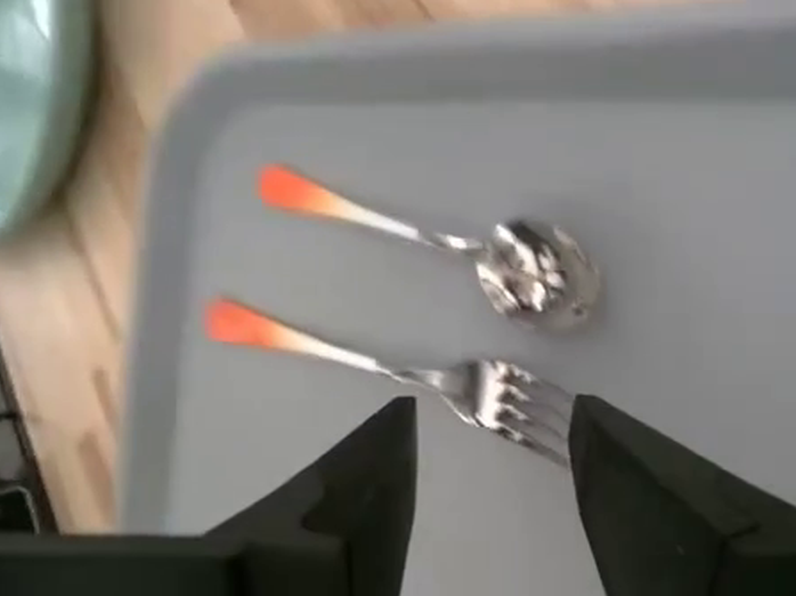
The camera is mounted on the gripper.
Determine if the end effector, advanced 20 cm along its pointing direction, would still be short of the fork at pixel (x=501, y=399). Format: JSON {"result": false}
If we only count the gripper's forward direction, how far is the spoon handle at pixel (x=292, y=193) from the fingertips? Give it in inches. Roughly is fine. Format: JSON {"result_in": 7}
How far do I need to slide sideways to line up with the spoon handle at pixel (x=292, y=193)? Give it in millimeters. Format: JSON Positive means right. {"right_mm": -79}
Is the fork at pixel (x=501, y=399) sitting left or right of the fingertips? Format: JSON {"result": "right"}
